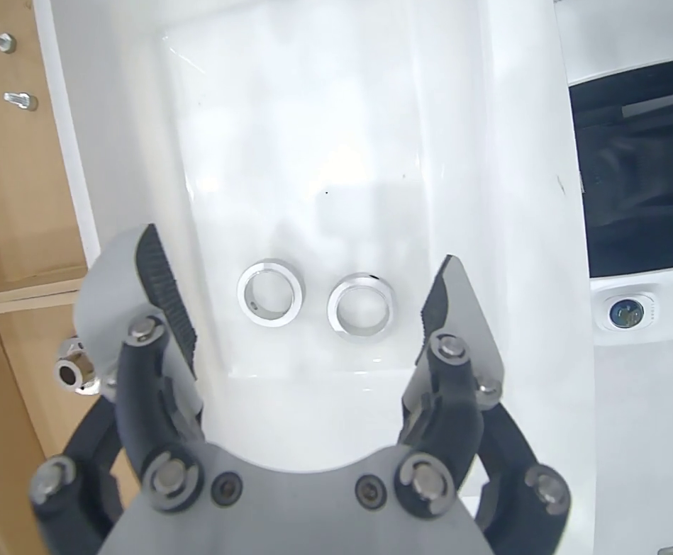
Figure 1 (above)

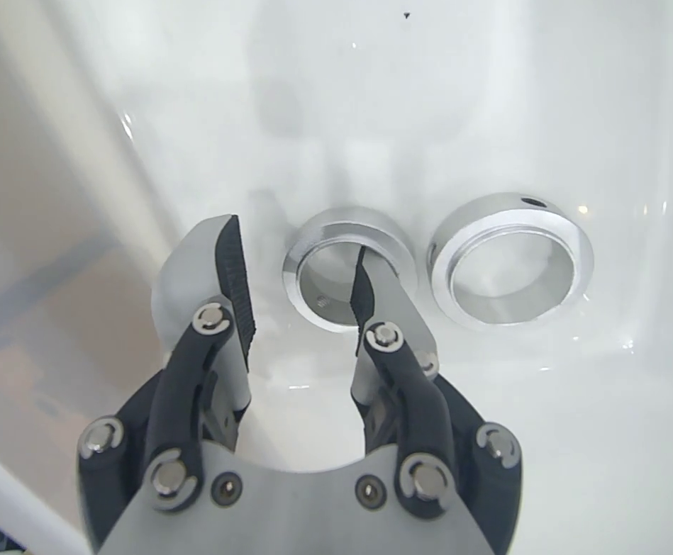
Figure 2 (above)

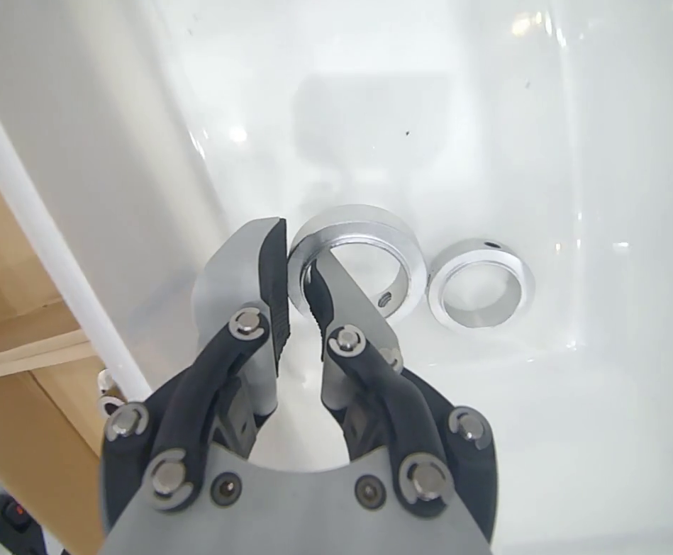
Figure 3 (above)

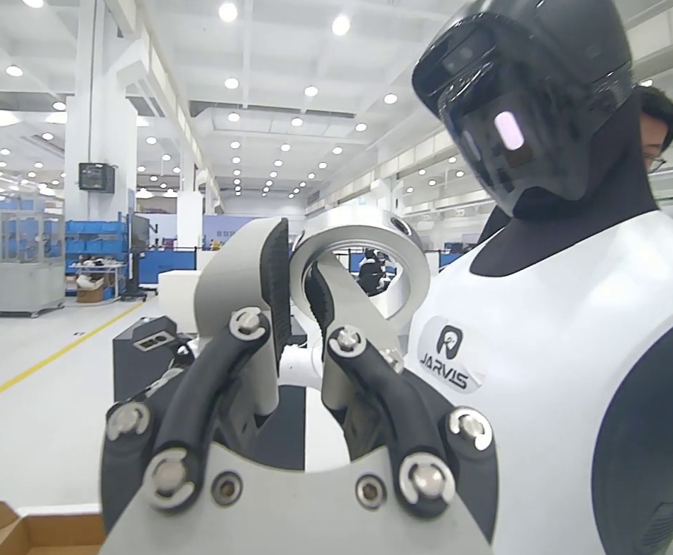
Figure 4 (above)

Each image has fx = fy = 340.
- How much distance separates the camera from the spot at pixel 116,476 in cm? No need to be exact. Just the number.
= 6
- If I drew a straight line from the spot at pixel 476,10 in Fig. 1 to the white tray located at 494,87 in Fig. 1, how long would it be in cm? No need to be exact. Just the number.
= 5
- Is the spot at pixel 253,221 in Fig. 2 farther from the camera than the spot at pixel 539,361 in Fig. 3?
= No
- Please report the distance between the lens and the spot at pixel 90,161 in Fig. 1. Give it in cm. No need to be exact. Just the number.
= 15
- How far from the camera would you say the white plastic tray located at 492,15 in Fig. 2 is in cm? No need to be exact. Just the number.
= 9
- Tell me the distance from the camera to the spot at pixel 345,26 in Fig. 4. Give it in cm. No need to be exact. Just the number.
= 511
